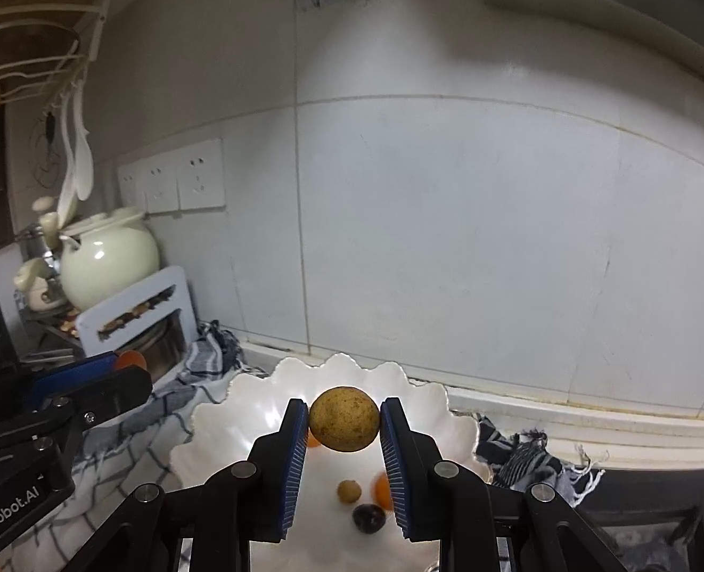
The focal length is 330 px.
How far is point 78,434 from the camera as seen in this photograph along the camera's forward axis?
7.3 cm

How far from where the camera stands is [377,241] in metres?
0.34

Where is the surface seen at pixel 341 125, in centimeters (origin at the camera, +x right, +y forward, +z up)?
(-1.0, 30.8, 16.5)

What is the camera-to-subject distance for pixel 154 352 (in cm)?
40.0

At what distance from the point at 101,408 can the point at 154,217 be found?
44.8 cm

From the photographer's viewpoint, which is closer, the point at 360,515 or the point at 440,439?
the point at 360,515

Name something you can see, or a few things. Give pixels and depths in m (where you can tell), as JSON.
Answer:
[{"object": "round yellow-brown fruit", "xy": [344, 419], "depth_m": 0.109}, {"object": "dark grape", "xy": [368, 519], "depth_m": 0.225}, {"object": "stove", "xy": [659, 554]}, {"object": "small tan fruit", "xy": [348, 491], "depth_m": 0.258}]

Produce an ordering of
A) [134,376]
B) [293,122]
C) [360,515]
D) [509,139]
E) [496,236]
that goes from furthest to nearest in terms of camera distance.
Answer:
[293,122]
[496,236]
[509,139]
[360,515]
[134,376]

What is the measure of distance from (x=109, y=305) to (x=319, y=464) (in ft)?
0.98

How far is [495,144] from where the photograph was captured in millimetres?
263

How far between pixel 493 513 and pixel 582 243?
0.969ft

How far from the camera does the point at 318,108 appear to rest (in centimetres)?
30.9

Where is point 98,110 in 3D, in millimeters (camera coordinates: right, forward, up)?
(-465, 411, 347)

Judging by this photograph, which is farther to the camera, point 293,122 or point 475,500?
point 293,122

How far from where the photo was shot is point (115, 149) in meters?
0.43

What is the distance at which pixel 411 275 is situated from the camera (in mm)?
342

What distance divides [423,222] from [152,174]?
399 mm

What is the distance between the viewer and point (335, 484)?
280 millimetres
